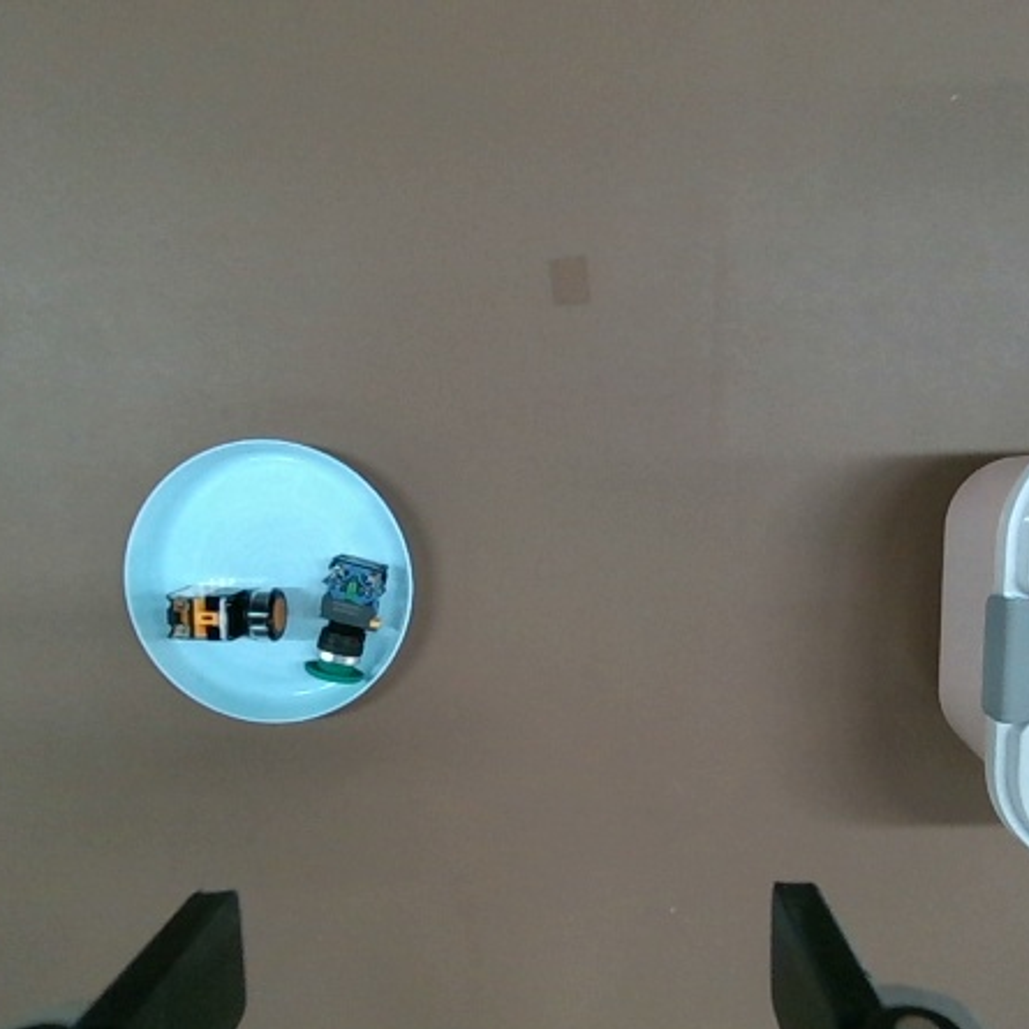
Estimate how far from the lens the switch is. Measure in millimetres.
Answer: 557 mm
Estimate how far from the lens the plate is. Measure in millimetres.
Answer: 583 mm
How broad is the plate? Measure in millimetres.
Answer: 186 mm
